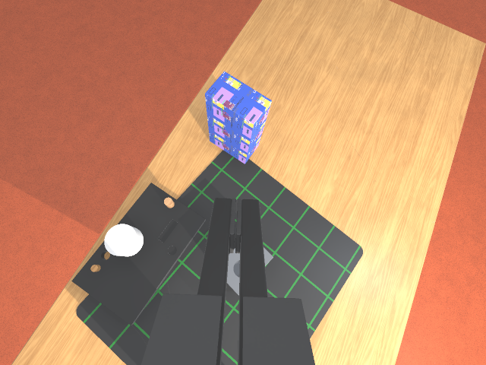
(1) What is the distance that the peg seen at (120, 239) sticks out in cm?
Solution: 3.9 cm
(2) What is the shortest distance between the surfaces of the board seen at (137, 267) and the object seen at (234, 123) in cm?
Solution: 13.5 cm
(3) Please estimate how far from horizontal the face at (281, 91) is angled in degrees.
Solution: 0°
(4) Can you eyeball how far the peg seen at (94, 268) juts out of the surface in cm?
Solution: 1.1 cm
